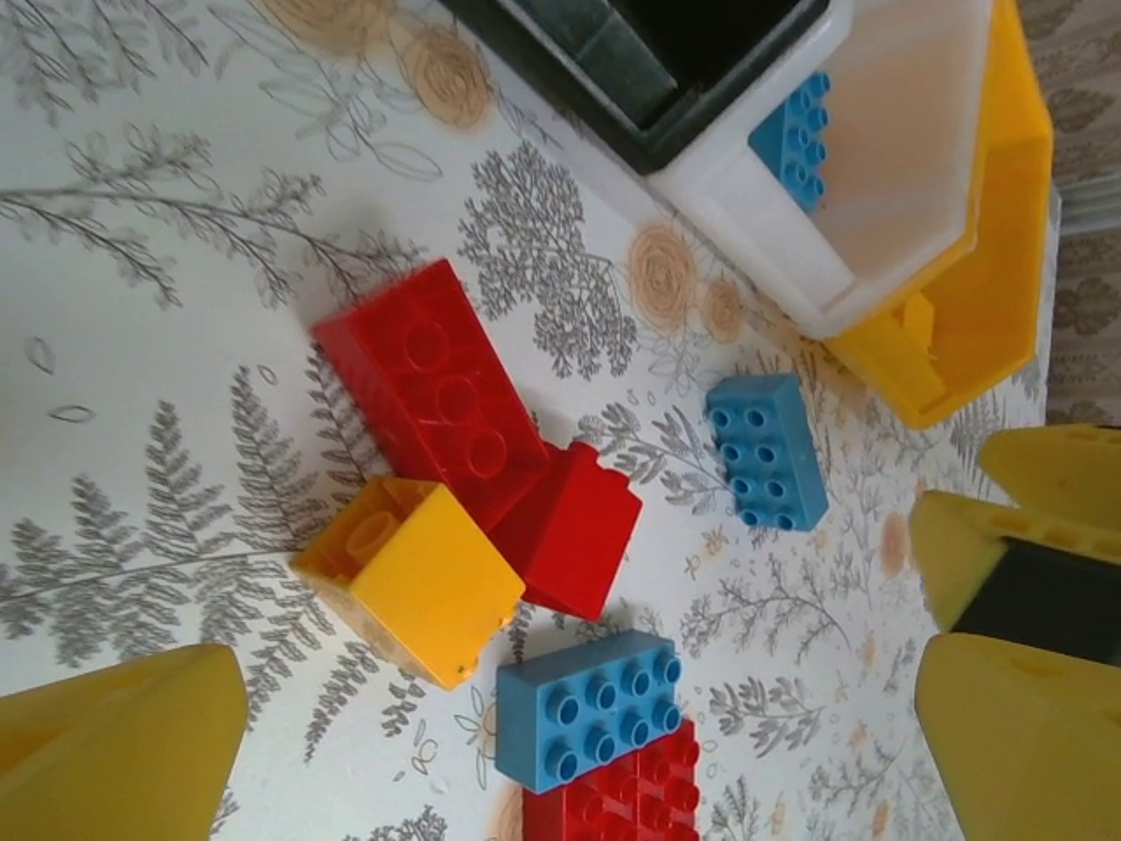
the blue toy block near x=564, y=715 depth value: 19.8 centimeters.
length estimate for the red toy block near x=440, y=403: 6.3 centimeters.
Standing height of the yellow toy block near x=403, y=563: 3.2 centimeters.
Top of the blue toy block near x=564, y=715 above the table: 2.4 centimeters.
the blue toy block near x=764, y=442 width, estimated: 3.6 centimeters.
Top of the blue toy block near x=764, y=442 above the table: 3.2 centimeters.
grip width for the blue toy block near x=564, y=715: 3.5 centimeters.
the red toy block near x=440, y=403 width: 3.6 centimeters.
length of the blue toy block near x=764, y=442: 6.7 centimeters.
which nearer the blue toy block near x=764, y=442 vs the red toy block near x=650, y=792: The red toy block.
